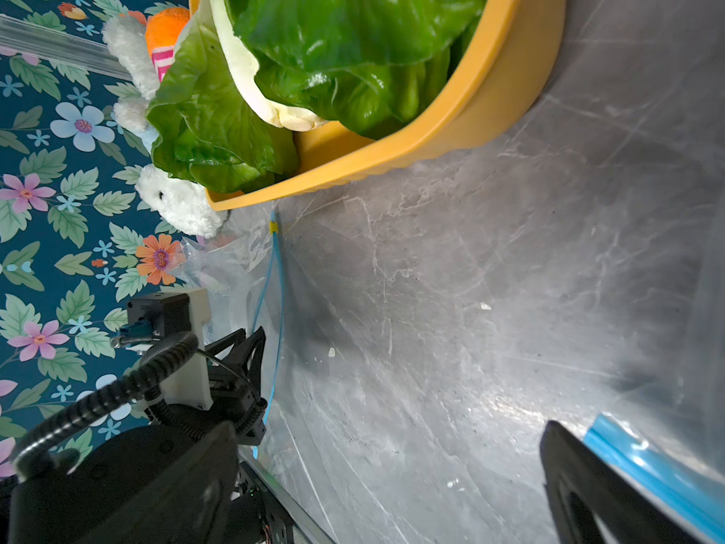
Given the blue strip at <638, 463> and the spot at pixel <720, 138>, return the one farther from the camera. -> the blue strip at <638, 463>
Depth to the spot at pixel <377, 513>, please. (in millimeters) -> approximately 260 mm
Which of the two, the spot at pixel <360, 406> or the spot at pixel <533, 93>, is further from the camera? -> the spot at pixel <360, 406>
